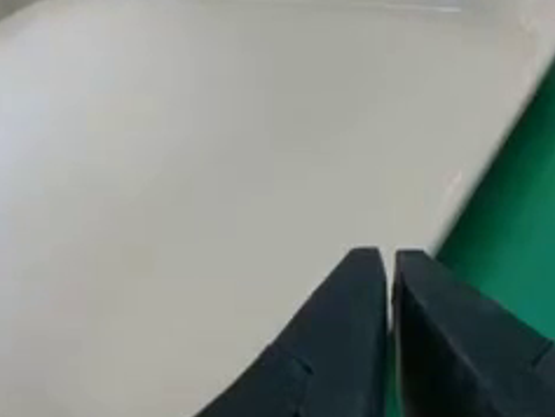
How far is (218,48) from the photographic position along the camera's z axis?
0.44 m

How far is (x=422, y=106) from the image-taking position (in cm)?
34.5

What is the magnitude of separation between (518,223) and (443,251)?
30 mm

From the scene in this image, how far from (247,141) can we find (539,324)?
17.0 centimetres

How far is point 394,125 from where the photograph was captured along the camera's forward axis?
0.34 m

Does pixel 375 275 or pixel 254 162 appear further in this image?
pixel 254 162

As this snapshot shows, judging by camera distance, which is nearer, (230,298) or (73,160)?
(230,298)

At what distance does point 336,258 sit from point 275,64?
6.41 inches

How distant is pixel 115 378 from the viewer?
265 mm

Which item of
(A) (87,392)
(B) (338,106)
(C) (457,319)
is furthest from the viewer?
(B) (338,106)

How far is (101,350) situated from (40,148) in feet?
0.53

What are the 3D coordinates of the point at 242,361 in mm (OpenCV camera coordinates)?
(-11, 50, 257)

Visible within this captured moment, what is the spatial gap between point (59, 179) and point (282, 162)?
0.370ft

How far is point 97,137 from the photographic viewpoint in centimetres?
39.8

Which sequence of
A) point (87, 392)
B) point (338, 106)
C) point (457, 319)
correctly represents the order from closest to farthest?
point (457, 319), point (87, 392), point (338, 106)

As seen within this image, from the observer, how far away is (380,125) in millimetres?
342

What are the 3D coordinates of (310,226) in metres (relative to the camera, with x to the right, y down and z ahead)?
(0.013, 0.006, 0.300)

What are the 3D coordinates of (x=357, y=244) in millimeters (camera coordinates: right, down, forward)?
(30, 13, 286)

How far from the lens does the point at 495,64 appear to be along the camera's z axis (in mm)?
359

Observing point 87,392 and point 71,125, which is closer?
point 87,392

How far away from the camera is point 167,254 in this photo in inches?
12.22

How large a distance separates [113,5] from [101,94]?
0.14 m

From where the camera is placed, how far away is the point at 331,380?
68mm
